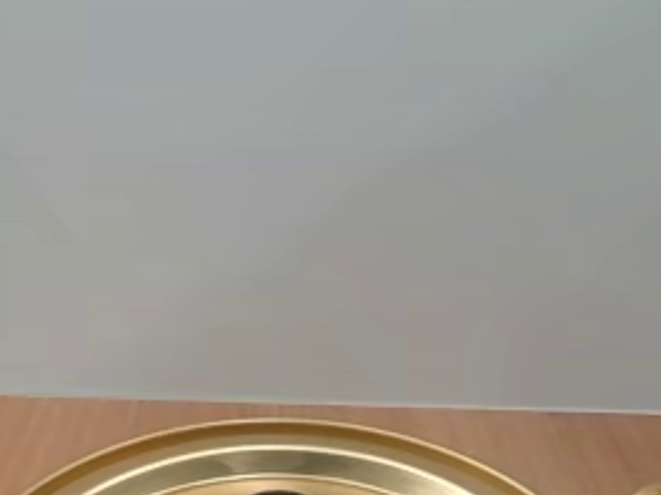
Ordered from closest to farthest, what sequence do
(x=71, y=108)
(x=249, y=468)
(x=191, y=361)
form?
(x=249, y=468) → (x=71, y=108) → (x=191, y=361)

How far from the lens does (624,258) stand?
0.424 meters

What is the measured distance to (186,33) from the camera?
379 mm

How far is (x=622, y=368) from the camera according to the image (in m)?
0.444

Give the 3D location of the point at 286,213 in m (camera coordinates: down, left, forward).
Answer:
(-0.013, 0.019, 0.409)

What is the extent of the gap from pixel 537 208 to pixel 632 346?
82mm

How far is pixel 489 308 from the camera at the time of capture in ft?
1.410

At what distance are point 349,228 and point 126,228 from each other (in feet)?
0.306

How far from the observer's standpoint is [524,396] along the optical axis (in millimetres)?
447

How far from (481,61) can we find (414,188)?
56mm

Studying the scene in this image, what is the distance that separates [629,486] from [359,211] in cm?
15.8

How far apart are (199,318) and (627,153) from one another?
19.0 centimetres

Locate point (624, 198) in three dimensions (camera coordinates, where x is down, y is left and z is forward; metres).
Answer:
(-0.019, -0.120, 0.413)

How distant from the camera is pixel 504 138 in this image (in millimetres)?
401

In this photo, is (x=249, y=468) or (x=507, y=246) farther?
(x=507, y=246)

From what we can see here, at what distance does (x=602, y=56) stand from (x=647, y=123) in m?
0.034

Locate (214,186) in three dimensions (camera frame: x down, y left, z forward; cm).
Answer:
(-2.4, 4.8, 40.3)

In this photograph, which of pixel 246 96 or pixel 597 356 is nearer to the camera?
pixel 246 96

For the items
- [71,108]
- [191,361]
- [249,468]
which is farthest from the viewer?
[191,361]

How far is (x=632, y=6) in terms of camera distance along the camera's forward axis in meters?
0.383

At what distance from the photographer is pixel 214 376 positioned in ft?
1.439

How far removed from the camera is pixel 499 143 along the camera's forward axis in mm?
402
